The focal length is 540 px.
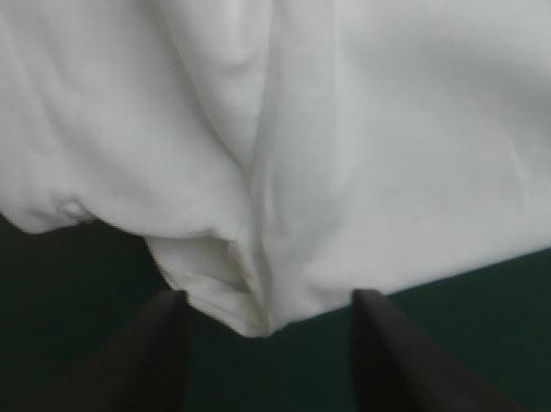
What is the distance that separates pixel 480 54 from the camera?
0.512 feet

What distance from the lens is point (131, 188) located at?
0.504 feet

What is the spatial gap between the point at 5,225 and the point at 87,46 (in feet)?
0.201

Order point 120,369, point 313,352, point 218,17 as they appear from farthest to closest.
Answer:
point 313,352 > point 218,17 > point 120,369

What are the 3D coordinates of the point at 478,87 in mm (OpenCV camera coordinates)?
(60, -36, 161)

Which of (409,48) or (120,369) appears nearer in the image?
(120,369)

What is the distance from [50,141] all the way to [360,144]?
0.089 m

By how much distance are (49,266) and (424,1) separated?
0.450ft

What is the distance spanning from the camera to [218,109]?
14.6 cm

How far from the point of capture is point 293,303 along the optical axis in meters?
0.171

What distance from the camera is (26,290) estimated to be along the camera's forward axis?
172 millimetres

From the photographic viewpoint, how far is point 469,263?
0.593 ft

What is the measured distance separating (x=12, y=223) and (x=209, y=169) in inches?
2.24

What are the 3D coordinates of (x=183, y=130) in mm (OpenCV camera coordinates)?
(-27, -22, 155)

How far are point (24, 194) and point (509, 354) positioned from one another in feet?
0.564

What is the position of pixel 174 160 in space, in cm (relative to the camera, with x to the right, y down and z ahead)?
(-2.9, -1.3, 15.5)

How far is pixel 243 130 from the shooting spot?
0.150m

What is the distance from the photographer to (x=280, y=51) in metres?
0.148

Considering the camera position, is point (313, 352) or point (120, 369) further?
point (313, 352)

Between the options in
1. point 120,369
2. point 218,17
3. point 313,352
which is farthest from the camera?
point 313,352

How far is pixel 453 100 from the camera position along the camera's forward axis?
0.533 feet

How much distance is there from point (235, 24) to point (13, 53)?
0.198 feet
